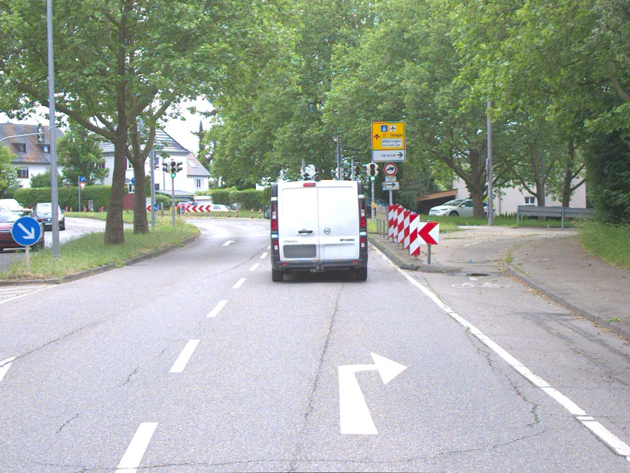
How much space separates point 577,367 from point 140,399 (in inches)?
174

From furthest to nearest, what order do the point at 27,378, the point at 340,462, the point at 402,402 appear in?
the point at 27,378 → the point at 402,402 → the point at 340,462

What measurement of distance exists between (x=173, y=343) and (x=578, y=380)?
16.0 feet

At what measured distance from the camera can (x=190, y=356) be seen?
44.8 feet

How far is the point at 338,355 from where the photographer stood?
13.7 metres

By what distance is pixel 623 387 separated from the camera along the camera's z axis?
37.8ft

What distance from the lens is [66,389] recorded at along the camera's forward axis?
11.4 m

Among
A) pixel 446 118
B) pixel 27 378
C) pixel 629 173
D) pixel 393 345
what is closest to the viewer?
pixel 27 378

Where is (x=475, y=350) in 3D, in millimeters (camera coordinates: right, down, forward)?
(1680, 1183, 14077)

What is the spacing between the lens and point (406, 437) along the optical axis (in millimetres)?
8921

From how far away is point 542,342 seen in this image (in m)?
15.1

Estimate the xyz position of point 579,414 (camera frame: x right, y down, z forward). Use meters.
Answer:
(1.95, 1.30, 9.94)

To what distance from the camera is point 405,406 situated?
10317mm

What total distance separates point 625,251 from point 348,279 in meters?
6.08

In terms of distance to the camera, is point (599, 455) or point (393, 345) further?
point (393, 345)

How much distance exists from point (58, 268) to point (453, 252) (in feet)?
43.4

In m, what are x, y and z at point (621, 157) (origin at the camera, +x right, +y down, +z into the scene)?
(10.28, -2.63, 45.11)

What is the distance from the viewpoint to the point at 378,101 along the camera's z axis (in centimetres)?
7990

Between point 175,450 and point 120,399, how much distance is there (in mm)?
2285

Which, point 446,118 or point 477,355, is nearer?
point 477,355

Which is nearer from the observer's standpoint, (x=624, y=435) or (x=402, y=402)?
(x=624, y=435)

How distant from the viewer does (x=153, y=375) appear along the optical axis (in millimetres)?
12193

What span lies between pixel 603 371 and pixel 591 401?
6.61ft
